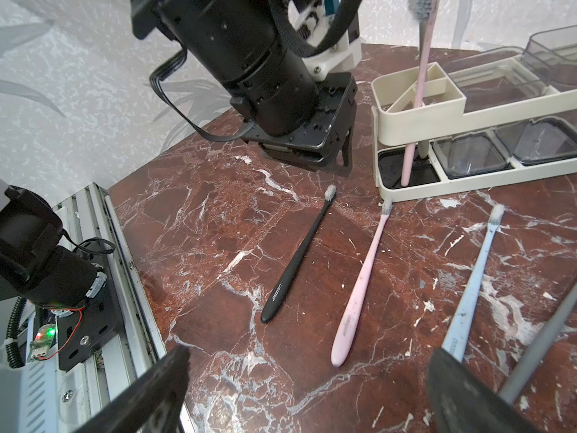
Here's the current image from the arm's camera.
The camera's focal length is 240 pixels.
The horizontal offset in the image from the tool tip to the pink toothbrush @ <353, 310> is 4 centimetres right.
The lateral correction needed for the black toothbrush @ <276, 296> is to the left.
In the gripper's forward direction, the gap from the tips to the black toothbrush @ <276, 296> measures 14 centimetres.
